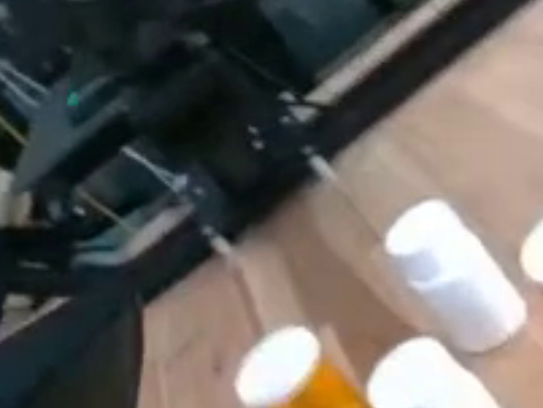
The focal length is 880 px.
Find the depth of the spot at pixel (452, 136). The spot at pixel (452, 136) sits about 63.5 centimeters away.
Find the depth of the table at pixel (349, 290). The table at pixel (349, 290) sits about 56.5 centimeters away.
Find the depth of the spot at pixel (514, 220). The spot at pixel (514, 220) sits about 50.2 centimeters away.
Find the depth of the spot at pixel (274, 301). The spot at pixel (274, 301) sits about 61.9 centimeters away.
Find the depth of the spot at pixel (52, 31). The spot at pixel (52, 31) sits about 52.0 centimeters away.
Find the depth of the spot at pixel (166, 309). The spot at pixel (166, 309) sits about 73.1 centimeters away.
